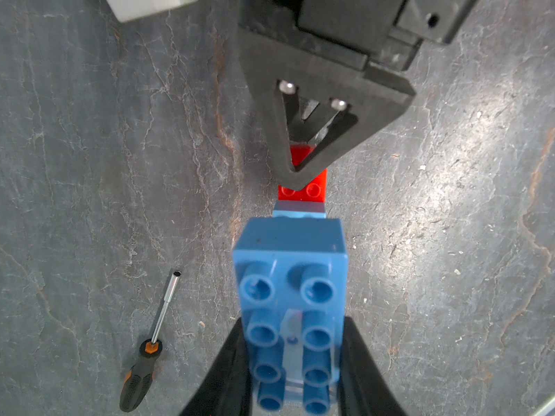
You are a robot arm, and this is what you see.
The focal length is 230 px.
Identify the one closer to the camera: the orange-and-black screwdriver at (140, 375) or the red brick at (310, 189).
the red brick

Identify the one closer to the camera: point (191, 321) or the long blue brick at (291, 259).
the long blue brick at (291, 259)

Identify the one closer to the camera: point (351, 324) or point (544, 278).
point (351, 324)

